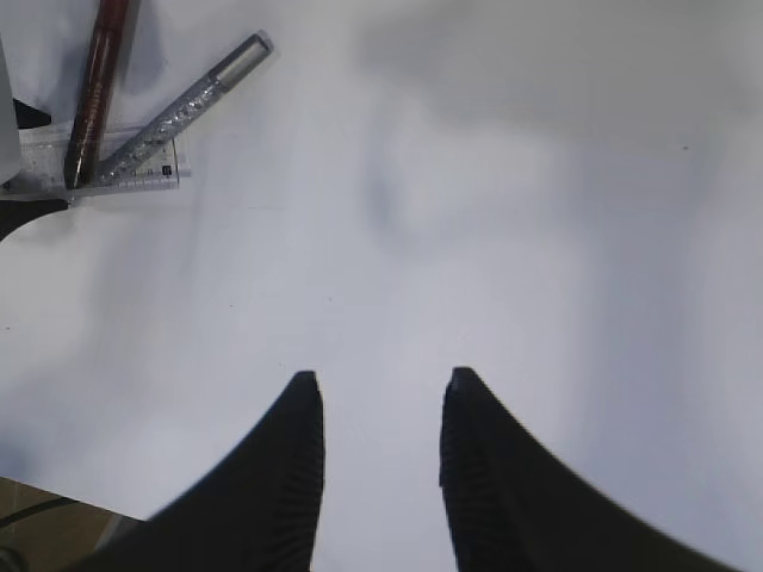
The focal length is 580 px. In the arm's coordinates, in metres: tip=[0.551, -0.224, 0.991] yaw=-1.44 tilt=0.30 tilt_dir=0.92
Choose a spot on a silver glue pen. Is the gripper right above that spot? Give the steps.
Silver glue pen: pixel (250, 54)
Where the gripper would land: (448, 233)
Offset right in the picture: about -0.106 m
Offset up in the picture: about 0.092 m
Picture right, in the arm's axes = (cos(yaw), sin(yaw)) = (cos(-1.44), sin(-1.44)) = (0.130, -0.991)
Picture up, in the arm's axes = (-sin(yaw), cos(yaw)) = (0.991, 0.130)
Move = offset right * picture right + offset up * picture up = -0.106 * (0.130, -0.991) + 0.092 * (0.991, 0.130) = (0.077, 0.117) m
Goal = tip + move = (0.551, -0.224) + (0.077, 0.117) = (0.628, -0.107) m
Distance to move = sqrt(0.077^2 + 0.117^2) = 0.140 m
Lined up (within 0.02 m)? 0.140 >= 0.02, so no
